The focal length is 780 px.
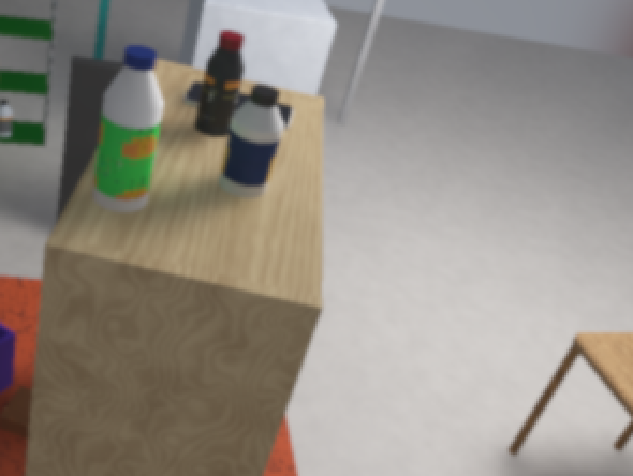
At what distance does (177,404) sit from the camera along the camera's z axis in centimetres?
80.1

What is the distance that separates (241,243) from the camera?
0.782 meters

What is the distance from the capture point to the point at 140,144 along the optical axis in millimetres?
733

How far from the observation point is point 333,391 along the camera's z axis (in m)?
2.420

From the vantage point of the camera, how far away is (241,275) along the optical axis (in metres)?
0.738

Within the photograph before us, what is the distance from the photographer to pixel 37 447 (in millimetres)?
843

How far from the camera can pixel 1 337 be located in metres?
1.258

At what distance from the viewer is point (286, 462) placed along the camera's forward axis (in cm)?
134.9

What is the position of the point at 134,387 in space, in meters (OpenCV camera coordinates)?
(-0.189, 0.155, 0.789)

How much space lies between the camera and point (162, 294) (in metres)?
0.723
